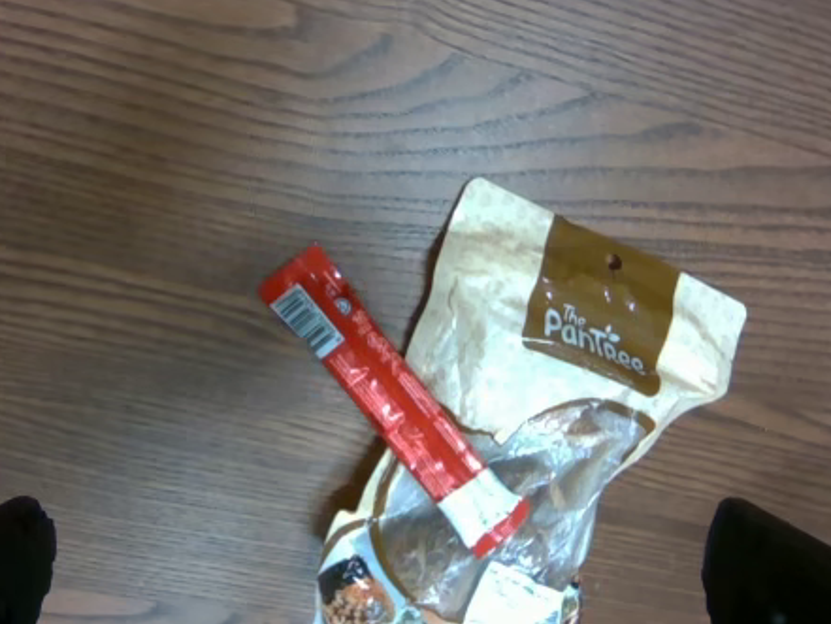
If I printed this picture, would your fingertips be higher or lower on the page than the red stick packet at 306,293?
In the picture, the fingertips appear lower than the red stick packet at 306,293.
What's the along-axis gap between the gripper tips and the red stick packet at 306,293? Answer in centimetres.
The red stick packet at 306,293: 17.1 cm.
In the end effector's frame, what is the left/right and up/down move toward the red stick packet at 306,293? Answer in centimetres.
Go 2.7 cm left and 3.5 cm down.
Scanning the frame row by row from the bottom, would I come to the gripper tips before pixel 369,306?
Yes.
